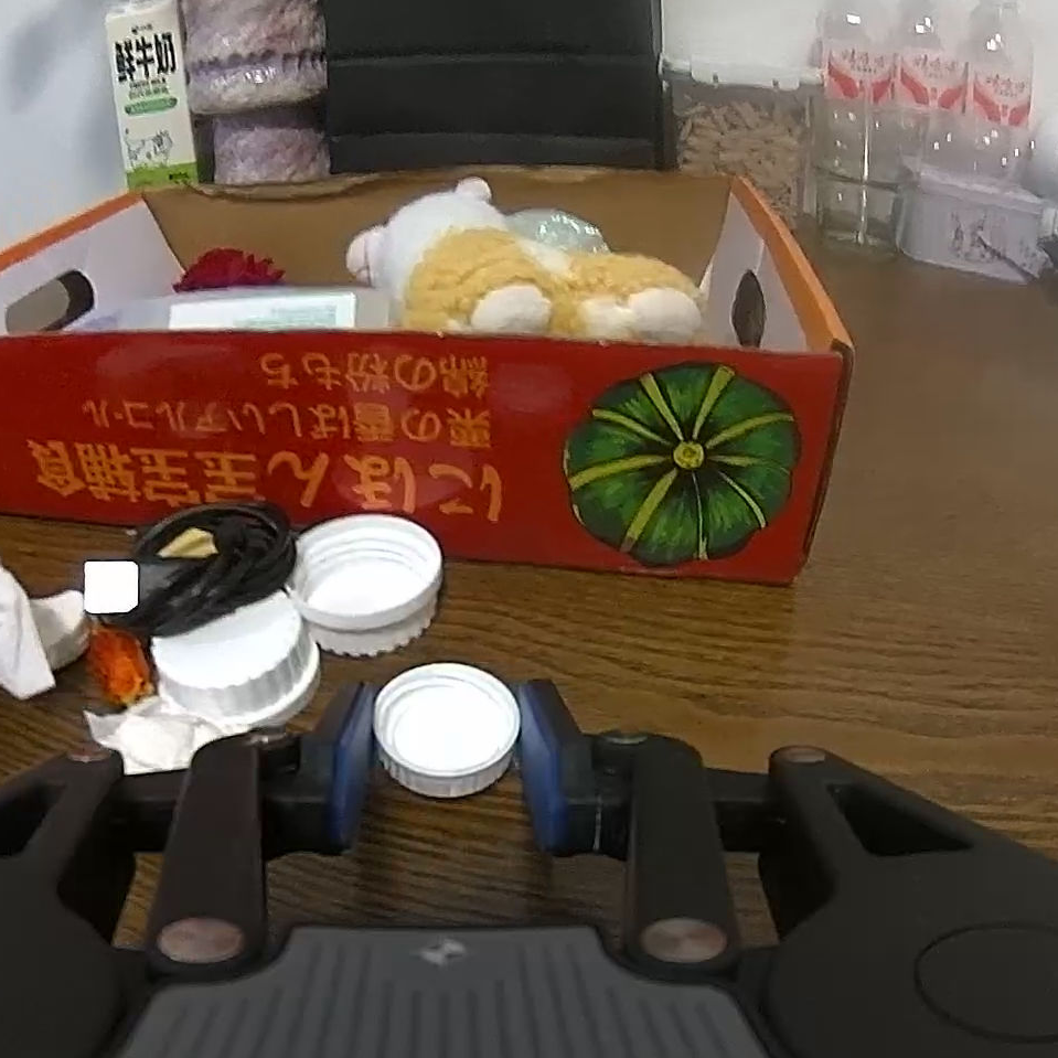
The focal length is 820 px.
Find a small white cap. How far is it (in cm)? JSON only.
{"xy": [441, 722], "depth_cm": 16.0}
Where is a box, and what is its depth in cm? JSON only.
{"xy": [527, 448], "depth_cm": 20.9}
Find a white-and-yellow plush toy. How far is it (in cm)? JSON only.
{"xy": [447, 258], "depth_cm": 25.3}
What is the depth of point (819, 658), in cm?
19.4
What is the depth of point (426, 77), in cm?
56.3
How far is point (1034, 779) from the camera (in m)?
0.151
